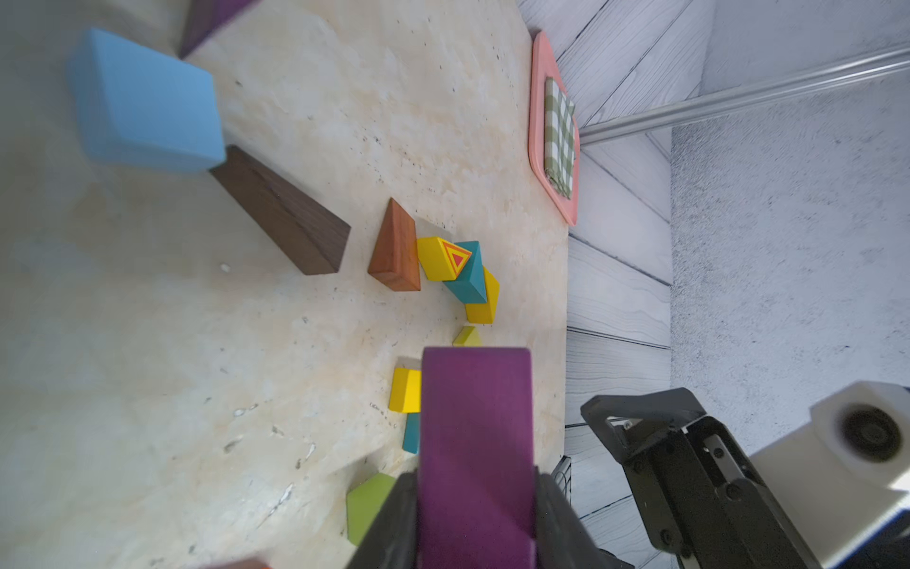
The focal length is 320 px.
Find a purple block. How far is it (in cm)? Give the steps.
Pixel: (475, 472)
Edge pixels: (419, 458), (532, 457)
Apparent size = sqrt((532 - 419)^2 + (458 - 457)^2) = 113 px
Physical size ≈ 2.8 cm
Distance = focal length * physical size / apparent size = 320 * 2.8 / 113 = 7.9 cm
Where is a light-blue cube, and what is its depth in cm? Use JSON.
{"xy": [147, 109], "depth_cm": 10.2}
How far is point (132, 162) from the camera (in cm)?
11.4
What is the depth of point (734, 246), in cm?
64.4
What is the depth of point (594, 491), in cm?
75.2
